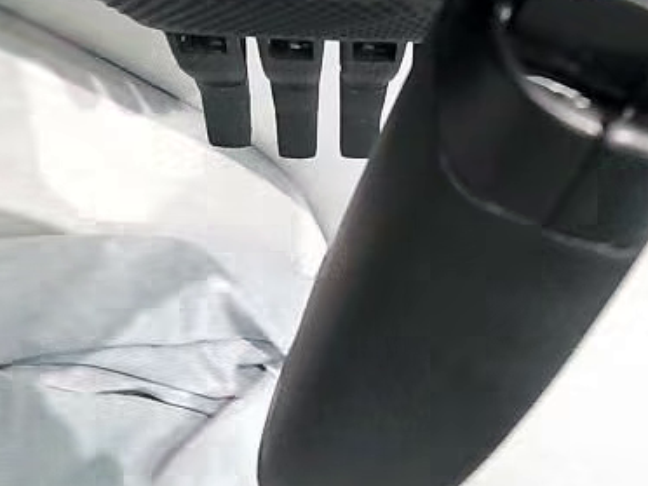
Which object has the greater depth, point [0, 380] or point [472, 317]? Point [0, 380]
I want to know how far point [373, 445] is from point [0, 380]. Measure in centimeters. 17 cm
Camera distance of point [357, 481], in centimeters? 9 cm
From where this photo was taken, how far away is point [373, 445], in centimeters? 9 cm
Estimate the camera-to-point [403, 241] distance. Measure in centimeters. 6 cm
